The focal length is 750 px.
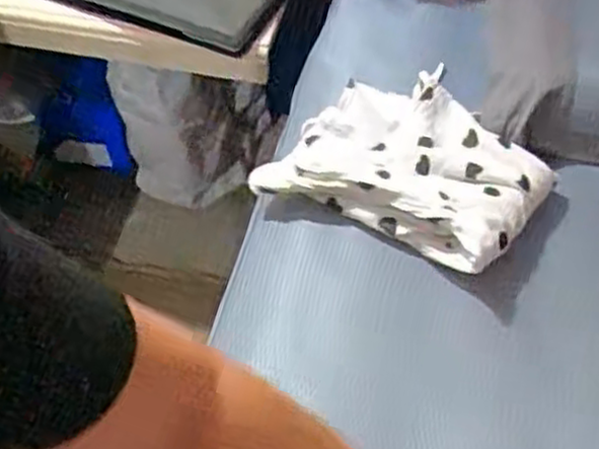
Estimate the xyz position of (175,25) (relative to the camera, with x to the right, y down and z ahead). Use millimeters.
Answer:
(-165, -272, 1063)

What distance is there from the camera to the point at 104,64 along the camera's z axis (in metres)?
1.180

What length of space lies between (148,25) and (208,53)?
3.60 inches

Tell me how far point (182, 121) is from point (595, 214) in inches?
25.60

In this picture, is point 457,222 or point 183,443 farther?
point 457,222

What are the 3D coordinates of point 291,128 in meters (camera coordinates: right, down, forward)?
(-0.008, -0.150, 1.182)

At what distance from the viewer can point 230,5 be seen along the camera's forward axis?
1.374 m

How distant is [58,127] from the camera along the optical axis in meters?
1.396

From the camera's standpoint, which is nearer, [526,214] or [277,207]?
[526,214]

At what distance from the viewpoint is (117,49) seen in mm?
1115

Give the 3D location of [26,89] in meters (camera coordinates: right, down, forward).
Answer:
(-0.425, -0.213, 1.250)

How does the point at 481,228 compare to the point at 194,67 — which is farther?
the point at 194,67

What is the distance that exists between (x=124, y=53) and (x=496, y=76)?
527mm

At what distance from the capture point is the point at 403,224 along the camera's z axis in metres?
0.831

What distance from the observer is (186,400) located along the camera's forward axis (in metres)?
0.343

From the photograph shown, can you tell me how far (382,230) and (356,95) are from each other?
7.93 inches

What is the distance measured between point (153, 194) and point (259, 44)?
46.3 cm

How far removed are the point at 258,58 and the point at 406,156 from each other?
1.045 ft

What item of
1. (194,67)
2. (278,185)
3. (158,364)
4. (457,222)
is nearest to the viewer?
(158,364)

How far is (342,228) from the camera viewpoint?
87.7 cm

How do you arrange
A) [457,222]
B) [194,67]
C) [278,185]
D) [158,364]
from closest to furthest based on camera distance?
[158,364] → [457,222] → [278,185] → [194,67]

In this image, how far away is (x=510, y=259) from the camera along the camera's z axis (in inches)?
31.65

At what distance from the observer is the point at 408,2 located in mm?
1147
